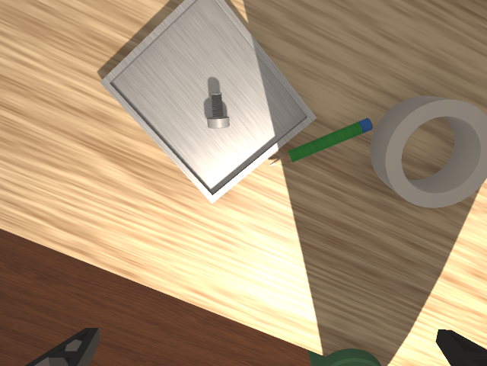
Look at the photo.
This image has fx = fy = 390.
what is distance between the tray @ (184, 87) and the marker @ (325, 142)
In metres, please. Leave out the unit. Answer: 0.16
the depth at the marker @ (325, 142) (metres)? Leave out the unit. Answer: 0.40
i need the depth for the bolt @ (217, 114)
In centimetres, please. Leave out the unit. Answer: 39
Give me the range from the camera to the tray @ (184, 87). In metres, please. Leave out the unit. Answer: 0.40
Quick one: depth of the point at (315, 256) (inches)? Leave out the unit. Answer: 18
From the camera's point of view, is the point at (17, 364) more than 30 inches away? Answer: yes
